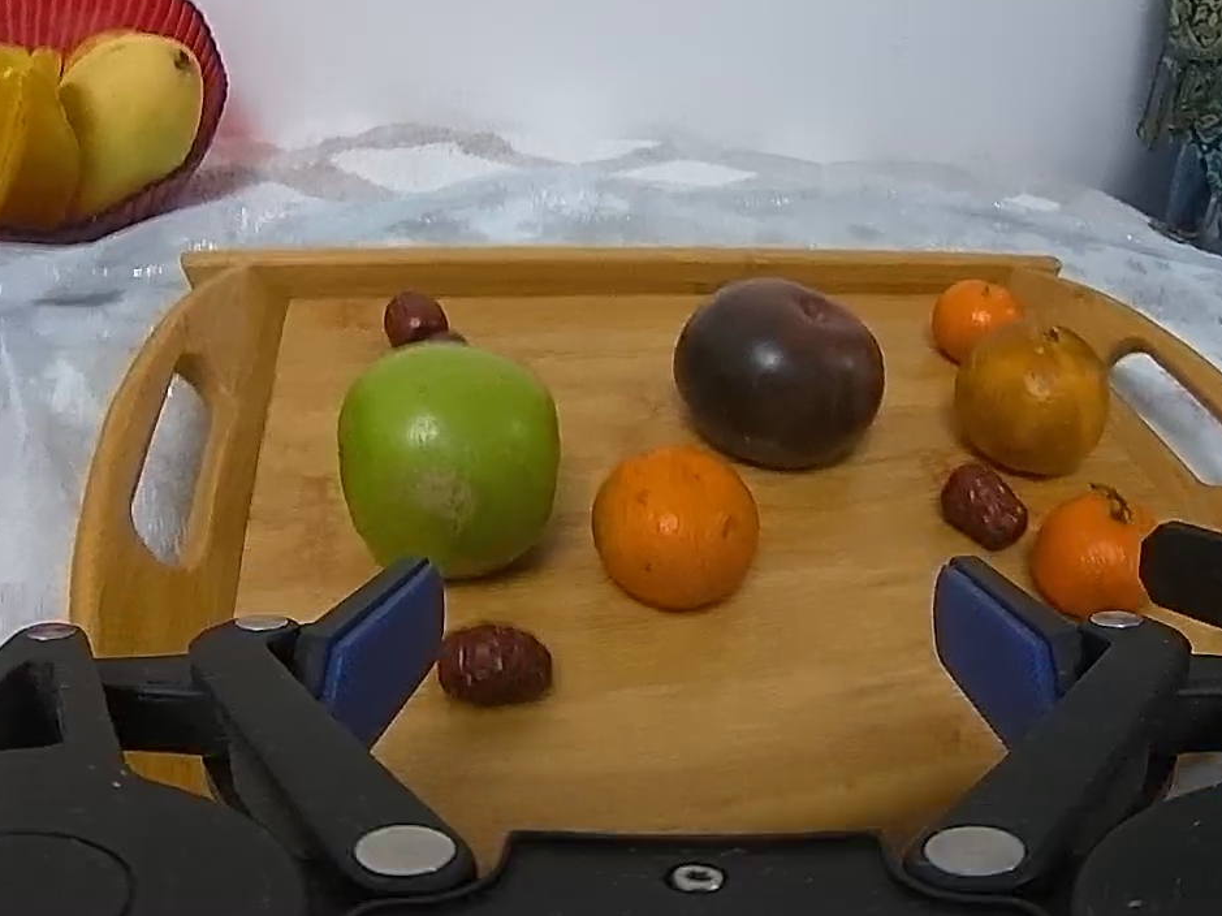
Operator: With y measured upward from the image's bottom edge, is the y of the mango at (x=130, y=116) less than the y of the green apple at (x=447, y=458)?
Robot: no
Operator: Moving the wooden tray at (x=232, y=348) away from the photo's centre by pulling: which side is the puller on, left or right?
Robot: left
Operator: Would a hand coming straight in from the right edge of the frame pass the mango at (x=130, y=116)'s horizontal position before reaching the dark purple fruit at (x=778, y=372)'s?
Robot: no
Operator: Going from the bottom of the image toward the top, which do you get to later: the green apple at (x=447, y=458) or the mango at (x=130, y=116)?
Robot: the mango
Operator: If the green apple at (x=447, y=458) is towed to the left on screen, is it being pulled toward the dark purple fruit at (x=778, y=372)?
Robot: no
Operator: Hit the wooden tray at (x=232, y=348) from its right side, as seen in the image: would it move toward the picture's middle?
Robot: no
